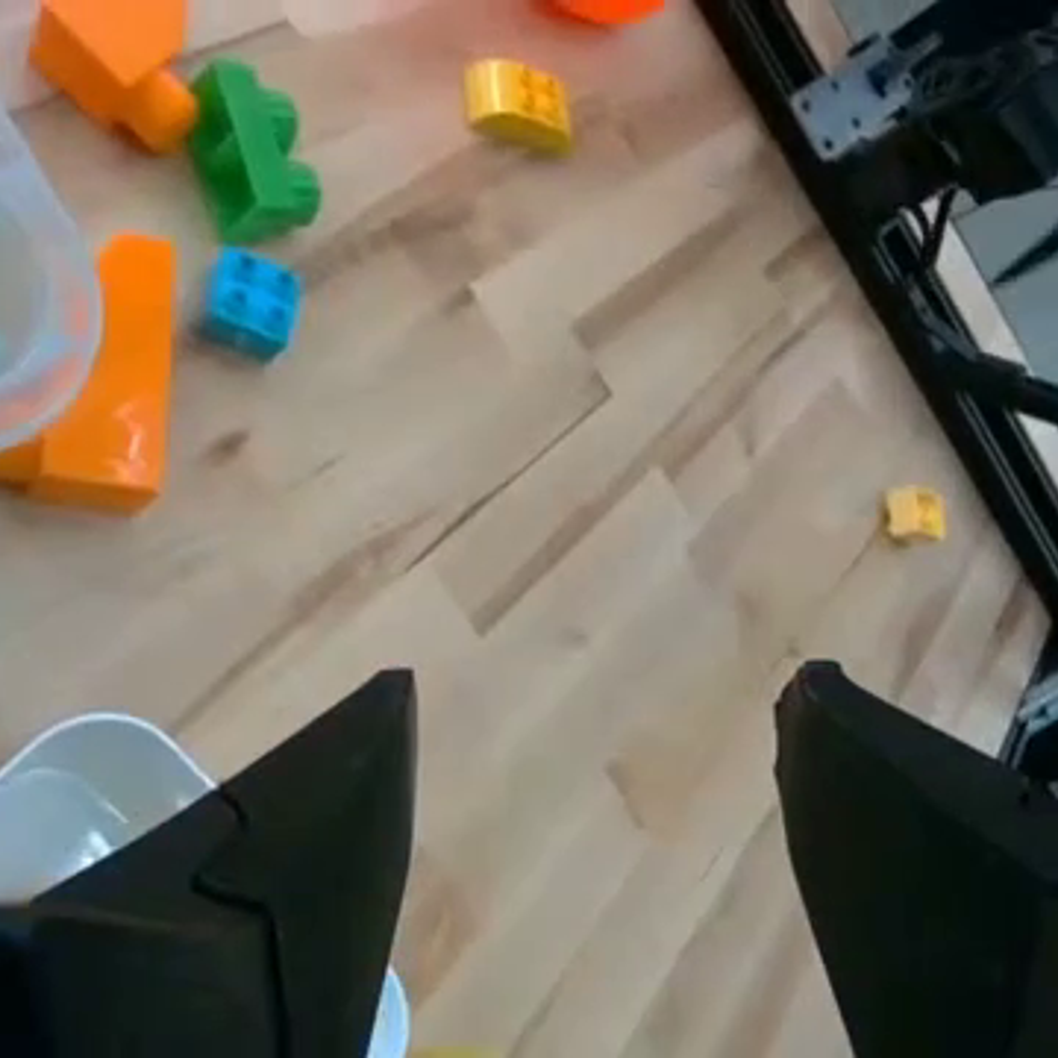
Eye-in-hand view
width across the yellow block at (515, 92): 3.7 cm
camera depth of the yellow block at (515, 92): 48.5 cm
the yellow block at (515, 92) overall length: 5.6 cm
